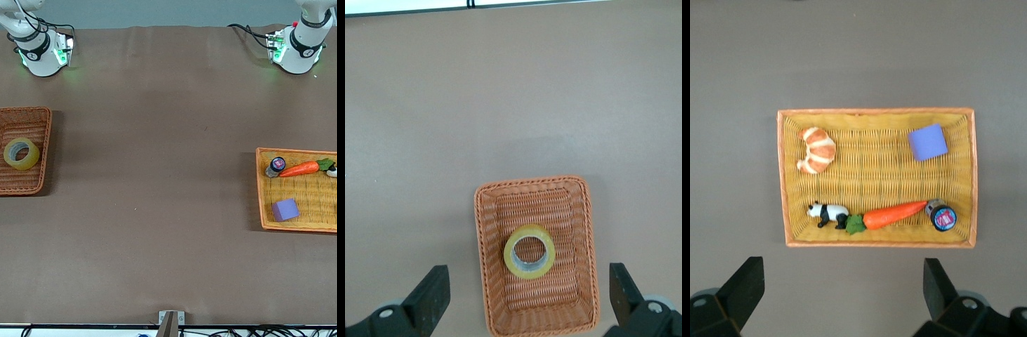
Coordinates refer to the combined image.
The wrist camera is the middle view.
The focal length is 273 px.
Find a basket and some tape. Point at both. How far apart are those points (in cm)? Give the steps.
Basket: pixel (533, 182), depth ≈ 58.4 cm
Tape: pixel (529, 274), depth ≈ 59.7 cm
Difference across the image ≈ 20.4 cm
Depth difference = 59.7 - 58.4 = 1.3 cm
Distance = √(difference across the image² + depth difference²) = √(20.4² + 1.3²) = 20.4 cm
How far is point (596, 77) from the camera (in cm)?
62.9
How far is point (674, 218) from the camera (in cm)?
63.6
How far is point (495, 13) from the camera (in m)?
0.625
